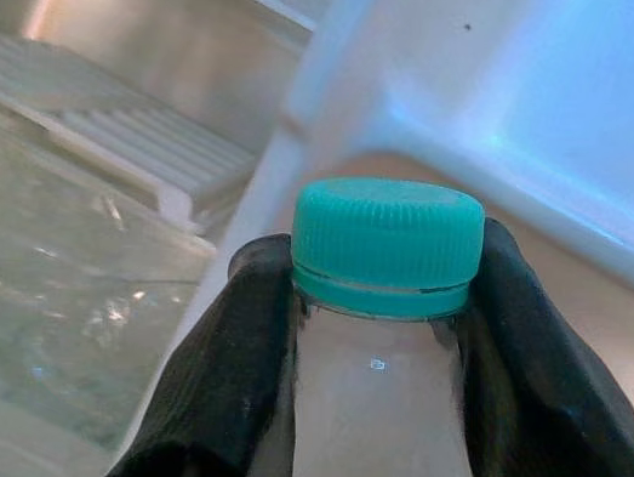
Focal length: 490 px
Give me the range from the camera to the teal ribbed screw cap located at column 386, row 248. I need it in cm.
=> Approx. 6.8 centimeters.
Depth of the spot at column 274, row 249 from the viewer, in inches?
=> Approx. 3.4 inches.
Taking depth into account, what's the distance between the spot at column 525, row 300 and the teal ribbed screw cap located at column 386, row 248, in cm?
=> Approx. 2.1 centimeters.
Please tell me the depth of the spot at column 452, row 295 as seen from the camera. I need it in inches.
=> Approx. 2.8 inches.
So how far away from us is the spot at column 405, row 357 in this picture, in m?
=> Approx. 0.078 meters.
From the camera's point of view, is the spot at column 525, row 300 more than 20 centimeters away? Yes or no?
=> No.
